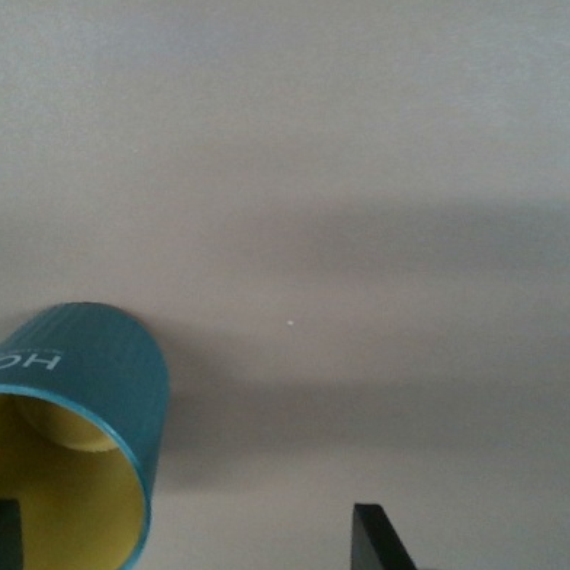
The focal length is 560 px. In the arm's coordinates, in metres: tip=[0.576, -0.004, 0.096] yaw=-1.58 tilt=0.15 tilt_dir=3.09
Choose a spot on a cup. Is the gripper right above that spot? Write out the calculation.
Cup: pixel (53, 423)
Where the gripper would land: (204, 380)
Error right in the image ≈ -0.074 m
Error up in the image ≈ -0.022 m
Image right, in the arm's axes = (cos(yaw), sin(yaw)) = (cos(-1.58), sin(-1.58)) = (-0.009, -1.000)
Image up, in the arm's axes = (-sin(yaw), cos(yaw)) = (1.000, -0.009)
Move = error right · image right + error up · image up = -0.074 · (-0.009, -1.000) + (-0.022) · (1.000, -0.009) = (-0.021, 0.074) m
Goal = tip + move = (0.576, -0.004) + (-0.021, 0.074) = (0.555, 0.070) m
Length of the move = √((-0.021)² + 0.074²) = 0.077 m
Lined up (within 0.02 m)? 0.077 ≥ 0.02, so no
